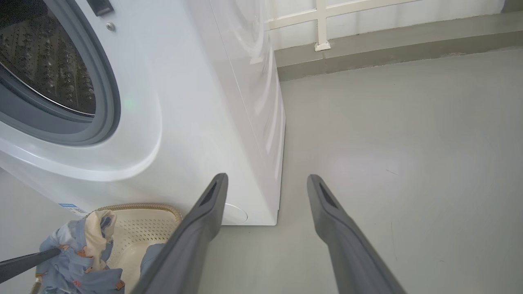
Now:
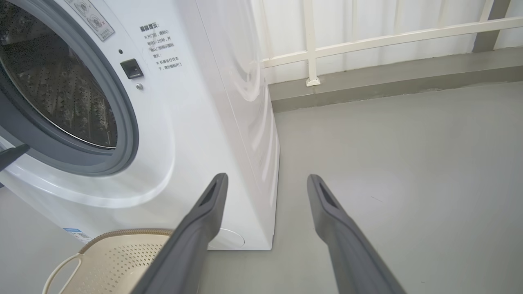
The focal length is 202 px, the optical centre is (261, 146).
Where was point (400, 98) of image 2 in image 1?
[418, 64]
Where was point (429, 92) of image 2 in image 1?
[451, 56]
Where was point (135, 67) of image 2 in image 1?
[103, 1]
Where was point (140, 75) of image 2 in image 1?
[110, 10]
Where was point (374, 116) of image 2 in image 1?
[389, 83]
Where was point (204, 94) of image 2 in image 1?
[191, 32]
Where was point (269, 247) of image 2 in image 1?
[273, 223]
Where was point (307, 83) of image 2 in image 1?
[316, 47]
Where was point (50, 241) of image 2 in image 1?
[50, 216]
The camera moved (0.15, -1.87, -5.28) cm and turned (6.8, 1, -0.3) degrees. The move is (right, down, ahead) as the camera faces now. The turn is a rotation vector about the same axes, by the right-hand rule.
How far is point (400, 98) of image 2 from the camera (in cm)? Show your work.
Same point in image 1: (418, 64)
Lens distortion: small
With the camera's turn undone = (418, 64) rotated by (-6.8, -1, 0.3) degrees = (407, 92)
Parallax in x = 407 − 400 = 7 px, too small to triangulate
Depth by eye ≈ 90.7 cm
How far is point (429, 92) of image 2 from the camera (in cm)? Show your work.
Same point in image 1: (451, 56)
Lens distortion: too large to triangulate
Depth by eye ≈ 89.5 cm
